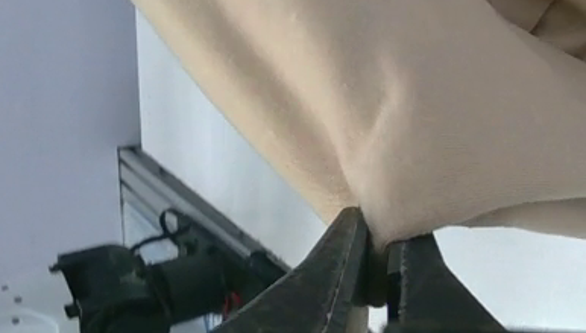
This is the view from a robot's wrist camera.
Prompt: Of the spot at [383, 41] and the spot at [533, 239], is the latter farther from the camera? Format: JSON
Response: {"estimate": true}

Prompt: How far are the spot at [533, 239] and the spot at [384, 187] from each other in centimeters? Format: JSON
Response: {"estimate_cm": 22.0}

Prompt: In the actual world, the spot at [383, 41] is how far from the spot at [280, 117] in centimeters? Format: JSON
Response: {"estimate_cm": 3.3}

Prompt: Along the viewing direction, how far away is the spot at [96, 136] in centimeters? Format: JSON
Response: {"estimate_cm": 87.6}

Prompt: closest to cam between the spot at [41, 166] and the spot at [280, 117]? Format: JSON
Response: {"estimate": "spot at [280, 117]"}

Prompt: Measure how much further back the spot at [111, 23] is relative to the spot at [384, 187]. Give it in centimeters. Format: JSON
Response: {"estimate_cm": 70.6}

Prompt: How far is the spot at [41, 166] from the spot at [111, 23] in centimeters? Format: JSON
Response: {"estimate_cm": 19.4}

